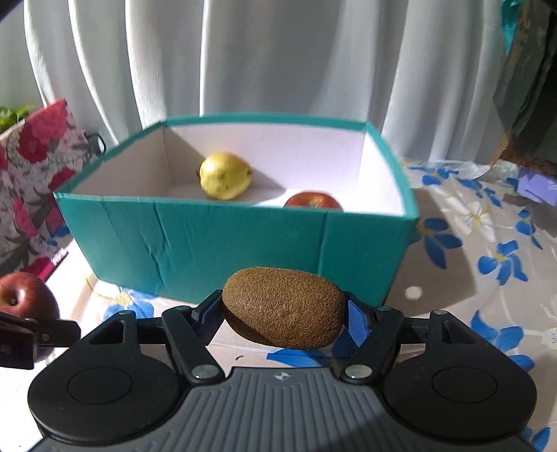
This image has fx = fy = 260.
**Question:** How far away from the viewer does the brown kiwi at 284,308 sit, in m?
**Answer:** 0.113 m.

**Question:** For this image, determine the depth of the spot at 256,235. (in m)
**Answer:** 0.151 m.

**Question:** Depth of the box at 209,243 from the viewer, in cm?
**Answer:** 16.1 cm.

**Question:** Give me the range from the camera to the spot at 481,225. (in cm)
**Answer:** 30.5 cm.

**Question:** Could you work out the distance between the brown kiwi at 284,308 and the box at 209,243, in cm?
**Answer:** 7.2 cm.

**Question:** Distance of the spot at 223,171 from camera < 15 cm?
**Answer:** Nope.

